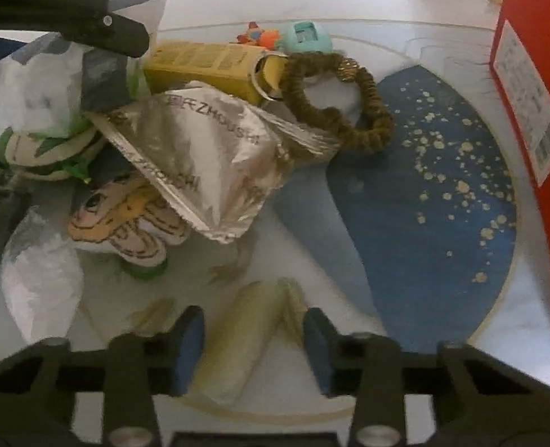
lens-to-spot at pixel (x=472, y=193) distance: 7.9 in
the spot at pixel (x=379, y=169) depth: 8.4 in
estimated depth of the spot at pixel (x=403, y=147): 8.6 in
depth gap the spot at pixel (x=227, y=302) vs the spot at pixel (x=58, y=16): 2.2 in
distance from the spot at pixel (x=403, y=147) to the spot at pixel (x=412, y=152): 0.2 in
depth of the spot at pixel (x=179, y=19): 12.3 in
